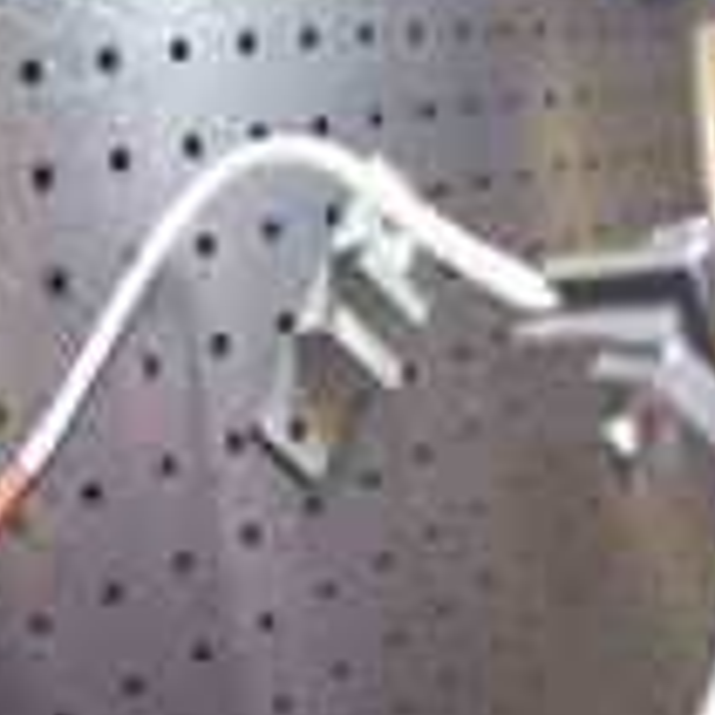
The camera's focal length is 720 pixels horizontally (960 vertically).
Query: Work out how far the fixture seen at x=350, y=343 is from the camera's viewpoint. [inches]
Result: About 8.8 in.
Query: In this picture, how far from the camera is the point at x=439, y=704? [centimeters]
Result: About 28.2 cm.
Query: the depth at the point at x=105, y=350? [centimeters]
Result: About 20.6 cm.
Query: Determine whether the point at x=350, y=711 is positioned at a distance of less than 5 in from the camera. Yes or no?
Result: No.
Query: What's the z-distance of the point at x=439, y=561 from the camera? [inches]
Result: About 11.1 in.
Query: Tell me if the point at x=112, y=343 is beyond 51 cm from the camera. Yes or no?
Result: No.
